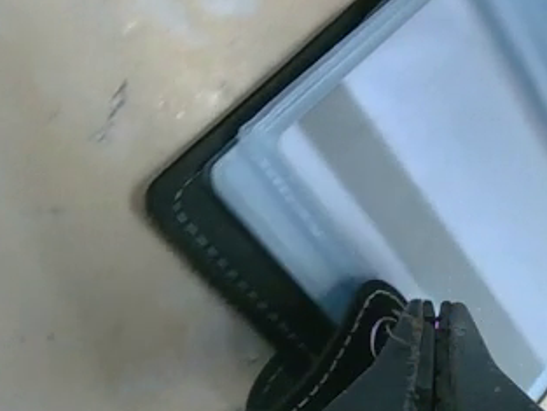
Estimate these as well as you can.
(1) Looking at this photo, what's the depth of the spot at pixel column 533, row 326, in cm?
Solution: roughly 17.2 cm
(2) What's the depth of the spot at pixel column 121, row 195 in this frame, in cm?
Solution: roughly 14.1 cm
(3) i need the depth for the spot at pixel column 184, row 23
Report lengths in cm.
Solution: roughly 14.4 cm
